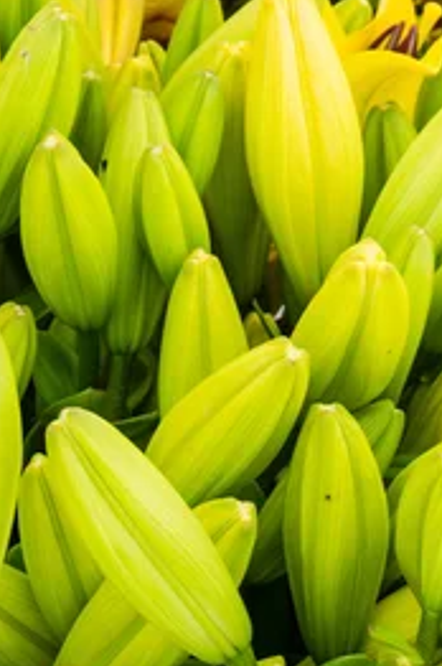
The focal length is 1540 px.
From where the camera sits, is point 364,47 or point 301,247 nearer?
point 301,247

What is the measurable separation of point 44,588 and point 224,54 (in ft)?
0.32

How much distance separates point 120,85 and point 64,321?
54mm

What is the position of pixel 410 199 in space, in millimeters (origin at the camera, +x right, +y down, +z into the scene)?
(30, -21, 243)

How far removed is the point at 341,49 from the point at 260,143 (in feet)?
0.14

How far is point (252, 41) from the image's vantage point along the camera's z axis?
0.26 m

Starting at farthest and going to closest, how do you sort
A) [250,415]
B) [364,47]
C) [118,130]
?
[364,47], [118,130], [250,415]

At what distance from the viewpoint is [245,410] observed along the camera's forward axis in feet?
0.69

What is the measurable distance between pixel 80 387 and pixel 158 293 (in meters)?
0.02

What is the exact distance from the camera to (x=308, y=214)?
9.7 inches

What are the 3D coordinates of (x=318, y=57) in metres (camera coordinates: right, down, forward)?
(0.02, -0.04, 0.24)

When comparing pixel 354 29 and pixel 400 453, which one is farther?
pixel 354 29

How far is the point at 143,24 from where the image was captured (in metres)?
0.47

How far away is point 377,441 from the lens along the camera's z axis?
0.23 meters

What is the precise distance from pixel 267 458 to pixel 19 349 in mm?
42

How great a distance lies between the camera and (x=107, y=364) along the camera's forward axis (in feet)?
0.85

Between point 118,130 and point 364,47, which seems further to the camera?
point 364,47

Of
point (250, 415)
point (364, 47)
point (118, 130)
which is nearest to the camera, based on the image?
point (250, 415)

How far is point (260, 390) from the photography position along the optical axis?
0.21 m

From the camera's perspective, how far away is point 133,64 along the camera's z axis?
277 mm

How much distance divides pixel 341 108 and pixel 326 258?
2 cm

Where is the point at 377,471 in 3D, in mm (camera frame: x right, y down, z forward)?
(22, 19, 213)

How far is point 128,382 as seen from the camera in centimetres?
26
